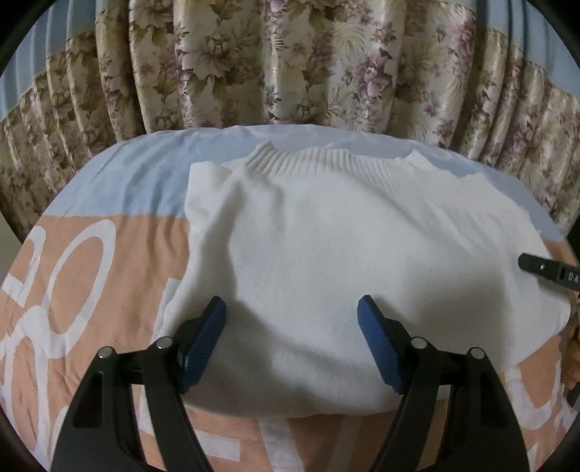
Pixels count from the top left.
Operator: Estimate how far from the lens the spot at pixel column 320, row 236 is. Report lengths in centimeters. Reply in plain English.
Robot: Along the camera's viewing axis, the spot at pixel column 320, row 236 is 15.4 centimeters out.
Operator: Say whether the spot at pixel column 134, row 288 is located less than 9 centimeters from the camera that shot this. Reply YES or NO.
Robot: NO
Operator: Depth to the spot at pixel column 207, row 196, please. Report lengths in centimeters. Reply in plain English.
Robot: The distance from the camera to the spot at pixel column 207, row 196 is 17.8 centimeters.
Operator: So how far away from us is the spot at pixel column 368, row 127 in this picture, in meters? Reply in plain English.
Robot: Seen from the camera, the spot at pixel column 368, row 127 lies at a depth of 0.459 meters.
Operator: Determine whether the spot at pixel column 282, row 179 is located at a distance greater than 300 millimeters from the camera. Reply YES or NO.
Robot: NO
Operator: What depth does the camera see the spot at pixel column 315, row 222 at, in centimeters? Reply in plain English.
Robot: From the viewpoint of this photo, the spot at pixel column 315, row 222 is 16.1 centimeters away.
